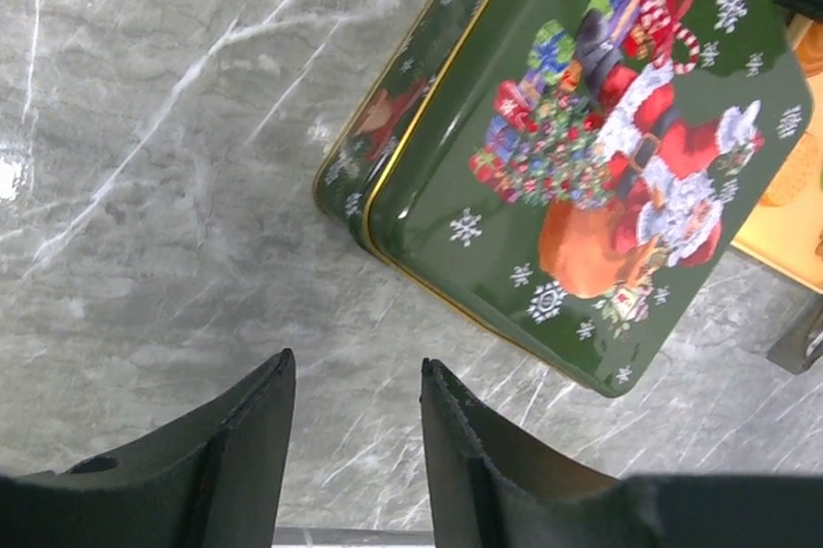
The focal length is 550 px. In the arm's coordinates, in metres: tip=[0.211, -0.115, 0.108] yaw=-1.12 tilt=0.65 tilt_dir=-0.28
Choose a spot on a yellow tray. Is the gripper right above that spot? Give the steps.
Yellow tray: pixel (779, 236)
Going straight down, the gripper lands at: (261, 258)
Offset right in the picture ≈ 0.366 m
Offset up in the picture ≈ -0.031 m (measured parallel to the ground, though from here the point appears above the landing spot)
Picture right, in the arm's axes = (cos(yaw), sin(yaw)) = (cos(-1.12), sin(-1.12)) = (0.436, -0.900)
Picture up, in the arm's axes = (-sin(yaw), cos(yaw)) = (0.900, 0.436)
Move = offset right × picture right + offset up × picture up = 0.366 × (0.436, -0.900) + (-0.031) × (0.900, 0.436) = (0.132, -0.343) m
New position = tip + move = (0.211, -0.115) + (0.132, -0.343) = (0.343, -0.458) m
Length of the move = √(0.132² + (-0.343)²) = 0.368 m
Lined up (within 0.02 m)? 0.368 ≥ 0.02, so no
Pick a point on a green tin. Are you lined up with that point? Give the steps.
Green tin: pixel (572, 132)
Going straight down, the gripper lands at: (261, 258)
Offset right in the picture ≈ 0.096 m
Offset up in the picture ≈ 0.056 m
Picture right, in the arm's axes = (cos(yaw), sin(yaw)) = (cos(-1.12), sin(-1.12)) = (0.436, -0.900)
Picture up, in the arm's axes = (-sin(yaw), cos(yaw)) = (0.900, 0.436)
Move = offset right × picture right + offset up × picture up = 0.096 × (0.436, -0.900) + 0.056 × (0.900, 0.436) = (0.092, -0.062) m
New position = tip + move = (0.211, -0.115) + (0.092, -0.062) = (0.303, -0.177) m
Length of the move = √(0.092² + (-0.062)²) = 0.111 m
Lined up (within 0.02 m)? 0.111 ≥ 0.02, so no
